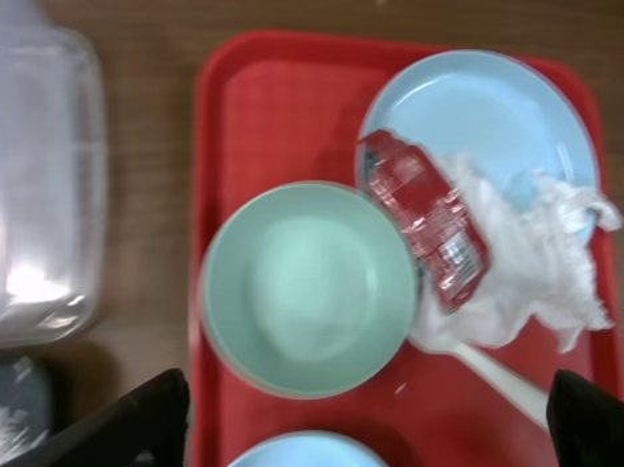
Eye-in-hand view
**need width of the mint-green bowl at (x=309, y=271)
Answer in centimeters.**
Probably around 11.9cm.

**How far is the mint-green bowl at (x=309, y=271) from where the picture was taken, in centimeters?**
Estimated at 28.4cm.

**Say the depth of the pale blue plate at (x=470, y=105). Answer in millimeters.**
Roughly 326mm from the viewpoint.

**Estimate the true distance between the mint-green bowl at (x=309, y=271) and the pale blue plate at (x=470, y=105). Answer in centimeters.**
roughly 17.5cm

